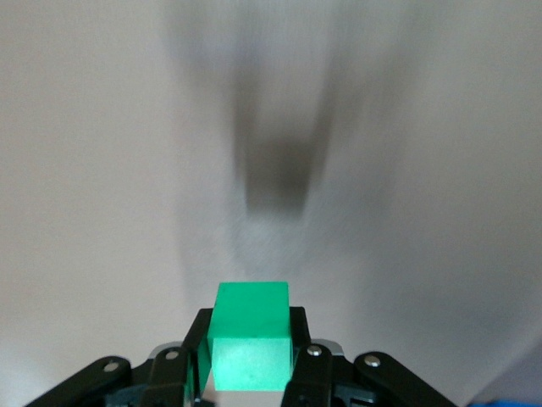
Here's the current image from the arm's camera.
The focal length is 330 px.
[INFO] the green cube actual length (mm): 47
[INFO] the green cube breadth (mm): 34
